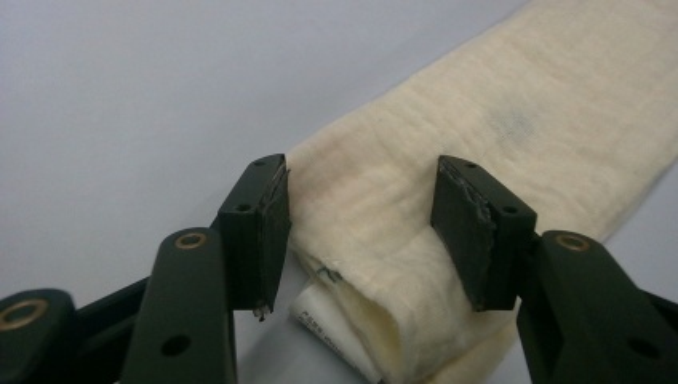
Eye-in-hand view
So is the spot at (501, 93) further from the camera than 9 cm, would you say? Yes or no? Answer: yes
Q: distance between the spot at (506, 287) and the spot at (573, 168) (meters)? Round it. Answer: 0.06
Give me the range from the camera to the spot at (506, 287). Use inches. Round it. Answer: 3
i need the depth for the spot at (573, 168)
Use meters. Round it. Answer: 0.11
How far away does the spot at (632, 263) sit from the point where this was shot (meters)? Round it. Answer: 0.11
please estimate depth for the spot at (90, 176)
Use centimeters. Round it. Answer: 12
